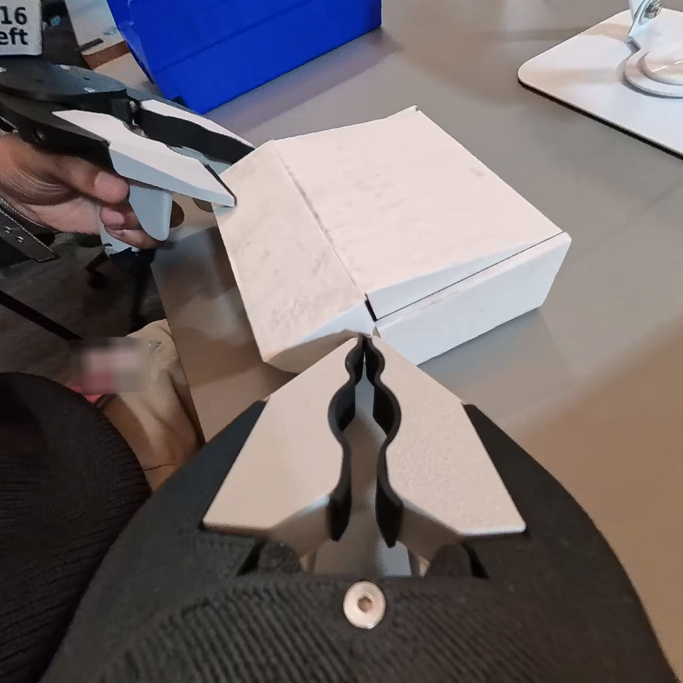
From the lens, the blue bin at (245, 26) is about 15.7 in away.
The depth of the point at (596, 117) is 11.1 in.
The picture puts the point at (38, 533) at a depth of 7.8 in.
